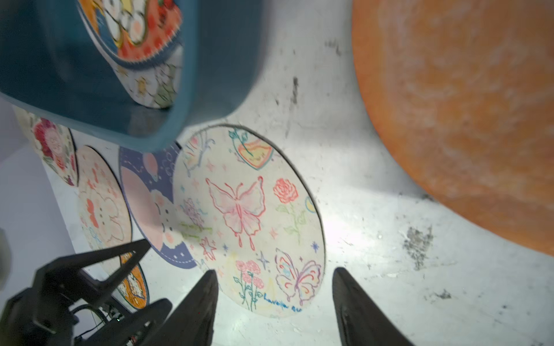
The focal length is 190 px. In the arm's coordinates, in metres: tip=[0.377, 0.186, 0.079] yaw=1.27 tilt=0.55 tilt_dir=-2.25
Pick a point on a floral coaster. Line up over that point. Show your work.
Floral coaster: pixel (251, 225)
Going straight down, the gripper lands at: (316, 221)
Error right in the picture ≈ -0.061 m
Error up in the picture ≈ -0.021 m
Picture right, in the arm's axes = (cos(yaw), sin(yaw)) = (cos(1.27), sin(1.27)) = (0.296, 0.955)
Picture up, in the arm's axes = (-sin(yaw), cos(yaw)) = (-0.955, 0.296)
Move = error right × picture right + error up × picture up = -0.061 × (0.296, 0.955) + (-0.021) × (-0.955, 0.296) = (0.002, -0.064) m
Target = tip + move = (0.377, 0.186) + (0.002, -0.064) = (0.379, 0.122) m
Distance to move = √(0.002² + (-0.064)²) = 0.064 m
Lined up before the move (within 0.02 m)? 0.064 ≥ 0.02, so no
